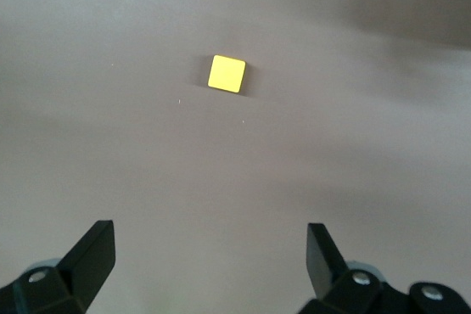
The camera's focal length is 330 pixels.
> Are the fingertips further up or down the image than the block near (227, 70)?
The fingertips are further down in the image.
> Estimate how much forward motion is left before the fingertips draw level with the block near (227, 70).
That'd be 0.357 metres.
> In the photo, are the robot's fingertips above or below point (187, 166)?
In the photo, the robot's fingertips are below point (187, 166).
